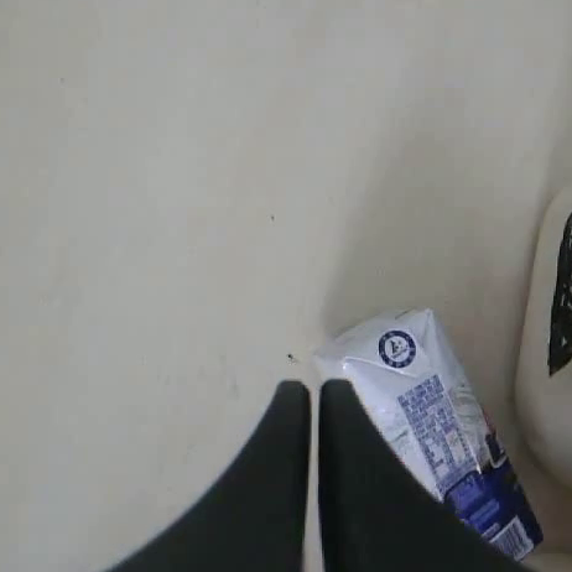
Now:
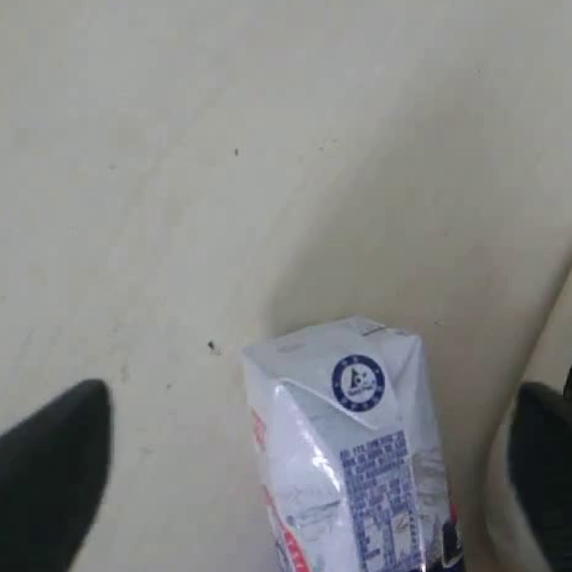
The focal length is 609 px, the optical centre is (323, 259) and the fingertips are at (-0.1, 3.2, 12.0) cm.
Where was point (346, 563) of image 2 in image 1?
[422, 473]
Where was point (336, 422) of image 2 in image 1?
[389, 378]
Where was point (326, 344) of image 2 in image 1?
[369, 330]
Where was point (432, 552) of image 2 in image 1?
[482, 457]
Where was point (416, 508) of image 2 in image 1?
[461, 426]
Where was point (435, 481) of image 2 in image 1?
[470, 406]
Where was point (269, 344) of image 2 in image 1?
[331, 343]
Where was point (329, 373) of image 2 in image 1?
[376, 347]
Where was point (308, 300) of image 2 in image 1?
[350, 306]
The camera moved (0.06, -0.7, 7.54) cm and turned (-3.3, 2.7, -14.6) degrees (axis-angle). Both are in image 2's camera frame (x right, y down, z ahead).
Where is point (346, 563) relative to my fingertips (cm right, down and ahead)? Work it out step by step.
Match in image 1: (422, 473)
Lens distortion: small
Corrected for the turn = (422, 473) rotated by (3.3, -2.7, 14.6) degrees = (340, 448)
Disparity in y = 448 - 563 = -115 px
Pixels from centre = 448 - 259 = 189 px
Depth = (focal length · move down - pixels from centre · move ahead) / disparity = (609 · (-0.7) - 189 · 7.54) / (-115) = (-426.3 - 1425.06) / (-115) = -1851.36 / (-115) = 16.1 cm
Right of the camera = (x - centre x) · depth / focal length = (346 - 323) · 16.1 / 609 = 0.6 cm
Down from the camera = (y - centre y) · depth / focal length = (563 - 259) · 16.1 / 609 = 8.0 cm
Offset = (right, down, depth) - fingertips = (0.6, 8.0, 16.1) - (-0.1, 3.2, 12.0) = (0.7, 4.8, 4.1) cm
Would closing now pinch that exact spot? no
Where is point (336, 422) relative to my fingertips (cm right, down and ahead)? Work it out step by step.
Match in image 1: (389, 378)
Lens distortion: small
Corrected for the turn = (389, 378) rotated by (3.3, -2.7, 14.6) degrees = (333, 351)
Disparity in y = 351 - 422 = -71 px
Pixels from centre = 351 - 259 = 92 px
Depth = (focal length · move down - pixels from centre · move ahead) / disparity = (609 · (-0.7) - 92 · 7.54) / (-71) = (-426.3 - 693.68) / (-71) = -1119.98 / (-71) = 15.8 cm
Right of the camera = (x - centre x) · depth / focal length = (336 - 323) · 15.8 / 609 = 0.3 cm
Down from the camera = (y - centre y) · depth / focal length = (422 - 259) · 15.8 / 609 = 4.2 cm
Offset = (right, down, depth) - fingertips = (0.3, 4.2, 15.8) - (-0.1, 3.2, 12.0) = (0.4, 1.0, 3.8) cm
Would closing now pinch that exact spot? no
